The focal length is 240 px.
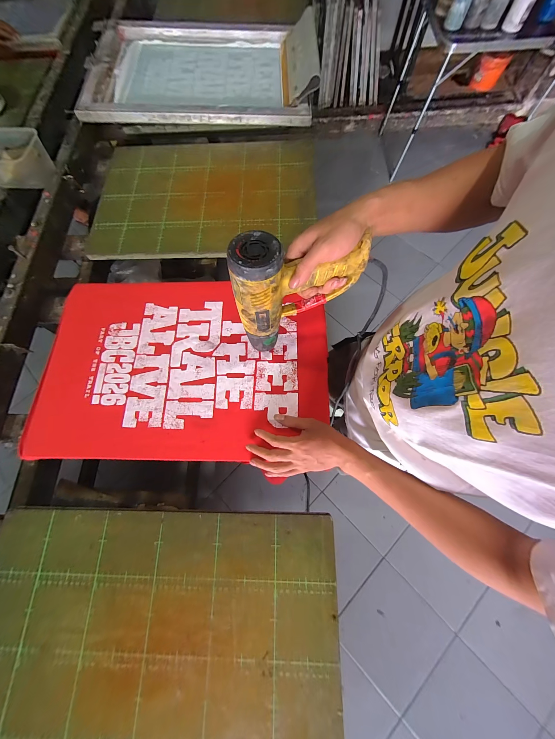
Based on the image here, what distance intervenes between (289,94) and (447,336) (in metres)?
0.906

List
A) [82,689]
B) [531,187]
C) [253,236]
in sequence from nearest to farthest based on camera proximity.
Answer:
[531,187] < [253,236] < [82,689]

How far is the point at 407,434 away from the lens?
0.311 m

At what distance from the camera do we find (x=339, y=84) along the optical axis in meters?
1.889

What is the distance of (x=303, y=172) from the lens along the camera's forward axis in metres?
0.673

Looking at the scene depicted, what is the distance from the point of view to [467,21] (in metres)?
1.205

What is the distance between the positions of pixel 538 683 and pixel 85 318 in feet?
7.146

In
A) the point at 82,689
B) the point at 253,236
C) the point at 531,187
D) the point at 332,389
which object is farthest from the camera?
the point at 332,389

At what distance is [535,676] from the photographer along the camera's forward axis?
1040mm

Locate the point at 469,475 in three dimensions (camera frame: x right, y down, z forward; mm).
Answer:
(191, 106, 240)

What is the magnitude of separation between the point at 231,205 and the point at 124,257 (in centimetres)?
31.4

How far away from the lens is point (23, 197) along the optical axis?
64.8cm

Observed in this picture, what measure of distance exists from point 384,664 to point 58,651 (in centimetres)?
134.4

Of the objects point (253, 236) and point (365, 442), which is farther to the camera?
point (365, 442)

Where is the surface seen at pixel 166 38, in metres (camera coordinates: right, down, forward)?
(-0.375, -1.122, 0.817)

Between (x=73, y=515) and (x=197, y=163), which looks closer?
(x=73, y=515)

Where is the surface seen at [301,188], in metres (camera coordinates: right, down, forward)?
(0.067, -0.496, 0.662)

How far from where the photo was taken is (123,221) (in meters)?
0.644

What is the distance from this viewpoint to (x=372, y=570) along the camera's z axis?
1.257 metres

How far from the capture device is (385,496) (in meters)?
0.365

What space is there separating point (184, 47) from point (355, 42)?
168.3cm

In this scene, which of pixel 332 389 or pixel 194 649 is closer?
pixel 194 649

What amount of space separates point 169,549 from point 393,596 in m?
1.346
